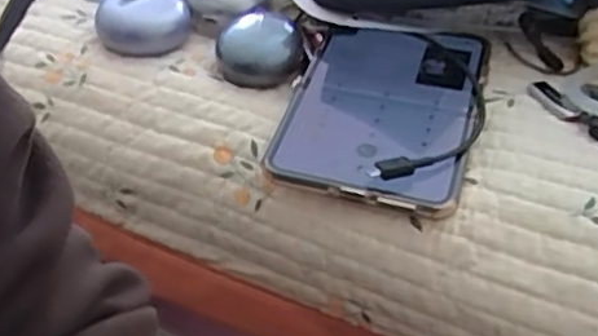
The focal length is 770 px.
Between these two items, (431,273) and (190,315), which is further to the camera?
(190,315)

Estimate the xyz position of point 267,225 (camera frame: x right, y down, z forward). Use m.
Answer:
(-0.017, 0.030, 0.405)

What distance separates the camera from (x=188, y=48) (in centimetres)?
48.5

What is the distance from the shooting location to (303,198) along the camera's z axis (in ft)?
1.285

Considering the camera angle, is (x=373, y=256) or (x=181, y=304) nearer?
(x=373, y=256)

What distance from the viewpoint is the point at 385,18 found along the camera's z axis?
1.543ft

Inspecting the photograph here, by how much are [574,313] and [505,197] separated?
2.43 inches

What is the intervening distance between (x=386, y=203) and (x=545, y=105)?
11.7 centimetres

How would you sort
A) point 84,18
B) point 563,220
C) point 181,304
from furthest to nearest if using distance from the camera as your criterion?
point 84,18 → point 181,304 → point 563,220

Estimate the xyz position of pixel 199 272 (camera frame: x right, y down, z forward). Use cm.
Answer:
(-5.7, 6.0, 44.1)

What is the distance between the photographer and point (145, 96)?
0.450m

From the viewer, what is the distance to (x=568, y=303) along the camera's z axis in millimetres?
345

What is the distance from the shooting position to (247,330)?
44.2 cm

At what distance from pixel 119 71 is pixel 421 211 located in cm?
20.9

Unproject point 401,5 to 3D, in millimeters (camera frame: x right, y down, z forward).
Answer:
(61, -96, 458)

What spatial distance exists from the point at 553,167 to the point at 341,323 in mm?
135

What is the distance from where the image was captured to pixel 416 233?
1.225ft

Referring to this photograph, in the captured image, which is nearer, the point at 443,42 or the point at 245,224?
the point at 245,224

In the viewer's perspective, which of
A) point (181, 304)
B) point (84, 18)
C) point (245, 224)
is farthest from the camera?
point (84, 18)

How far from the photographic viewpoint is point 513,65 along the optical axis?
1.511ft

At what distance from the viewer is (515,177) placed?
382 mm

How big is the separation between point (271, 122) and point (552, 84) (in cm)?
15.8
